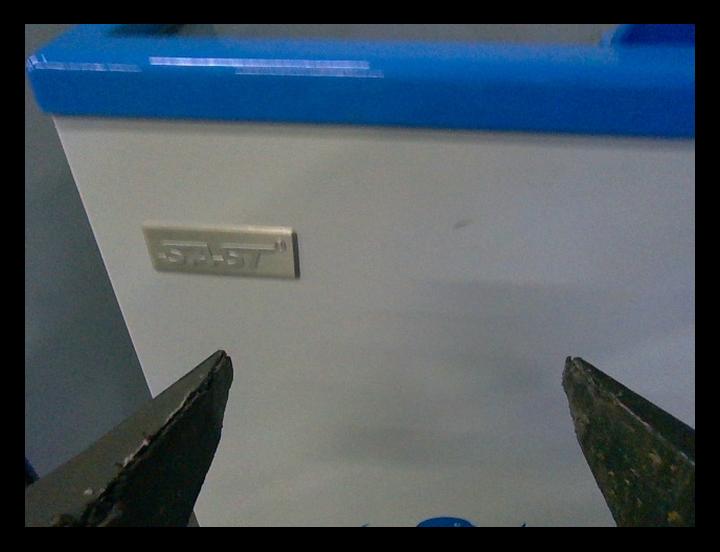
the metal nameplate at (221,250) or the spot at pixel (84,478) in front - The spot at pixel (84,478)
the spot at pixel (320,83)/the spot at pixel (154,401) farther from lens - The spot at pixel (320,83)
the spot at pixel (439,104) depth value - 167 millimeters
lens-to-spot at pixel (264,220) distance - 203 millimeters
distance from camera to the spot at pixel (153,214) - 208 millimeters
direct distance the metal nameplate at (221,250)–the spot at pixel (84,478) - 164 millimeters
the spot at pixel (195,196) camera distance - 200 millimeters
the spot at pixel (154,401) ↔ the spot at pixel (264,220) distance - 136 millimeters
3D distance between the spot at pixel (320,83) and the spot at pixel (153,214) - 107 millimeters
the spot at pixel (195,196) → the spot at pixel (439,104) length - 120 millimeters
